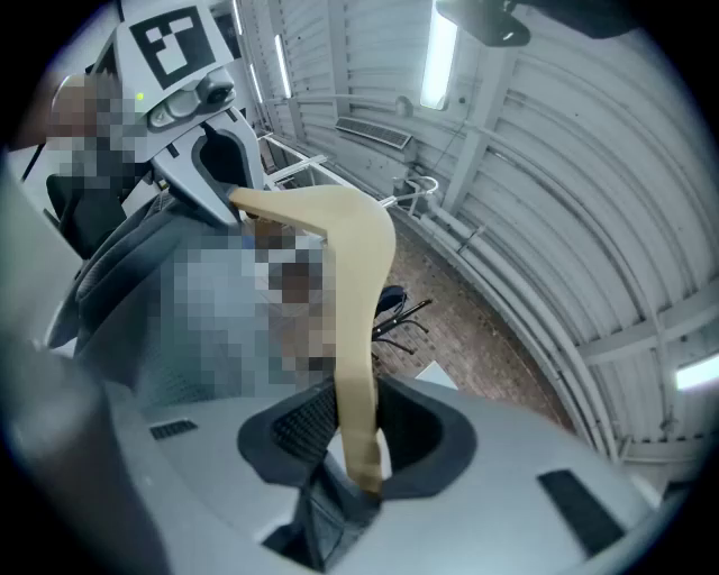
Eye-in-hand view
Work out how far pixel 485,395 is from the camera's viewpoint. 1037mm.
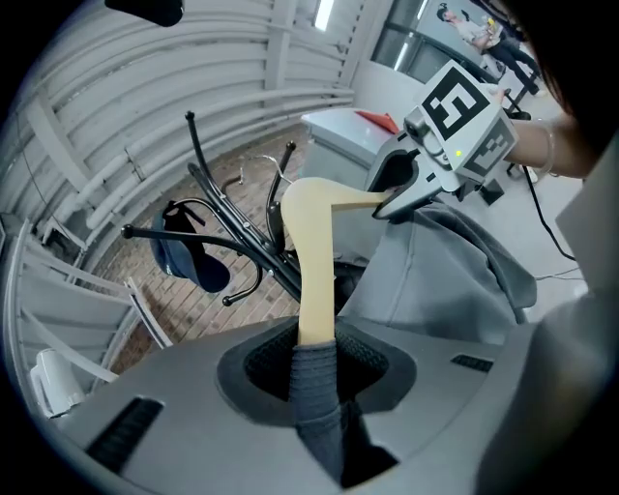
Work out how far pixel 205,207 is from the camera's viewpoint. 818mm.
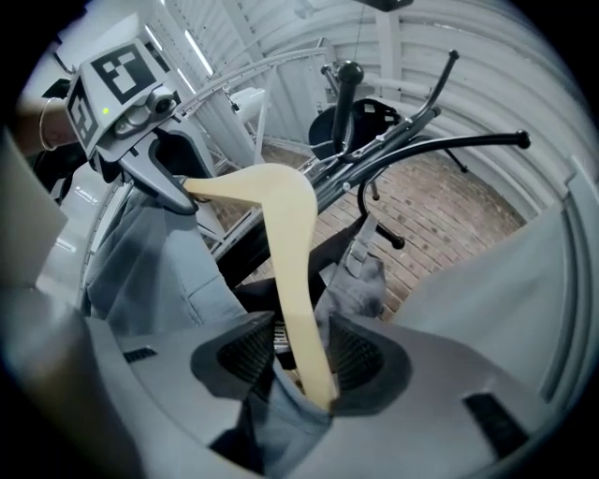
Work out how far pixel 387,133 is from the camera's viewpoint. 176mm.
